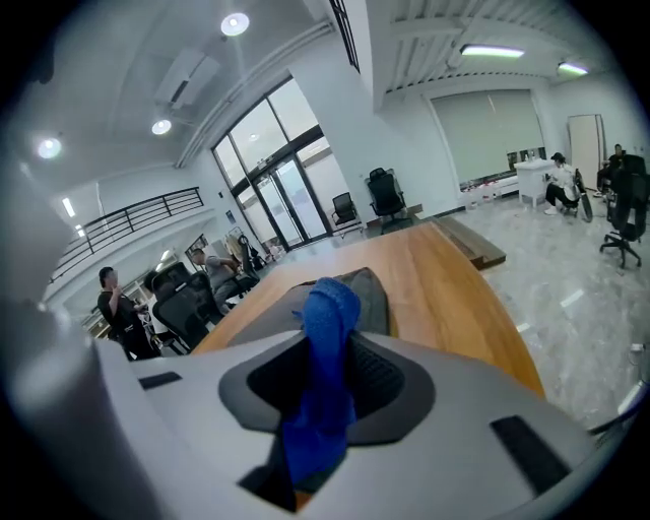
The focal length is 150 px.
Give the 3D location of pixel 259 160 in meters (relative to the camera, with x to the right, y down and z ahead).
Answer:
(-1.925, -2.738, 3.863)

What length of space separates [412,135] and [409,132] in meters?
0.088

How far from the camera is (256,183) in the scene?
422.0 cm

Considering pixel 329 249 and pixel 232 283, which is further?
pixel 329 249

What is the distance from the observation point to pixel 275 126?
331.9cm

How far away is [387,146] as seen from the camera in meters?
2.687

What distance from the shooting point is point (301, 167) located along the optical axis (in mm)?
3682

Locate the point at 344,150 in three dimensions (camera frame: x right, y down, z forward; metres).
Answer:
(0.421, -2.288, 2.984)

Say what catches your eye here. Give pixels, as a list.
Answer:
- cloth [325, 336]

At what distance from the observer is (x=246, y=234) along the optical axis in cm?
474.3

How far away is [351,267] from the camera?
60.1 centimetres

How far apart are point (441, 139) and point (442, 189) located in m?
1.060

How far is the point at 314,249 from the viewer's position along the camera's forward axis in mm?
3978

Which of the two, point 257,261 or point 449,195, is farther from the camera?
point 257,261

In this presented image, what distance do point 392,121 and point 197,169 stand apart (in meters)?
6.248

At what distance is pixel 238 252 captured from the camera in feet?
15.092

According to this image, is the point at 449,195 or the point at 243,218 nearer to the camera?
the point at 449,195

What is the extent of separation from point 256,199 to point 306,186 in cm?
177.5
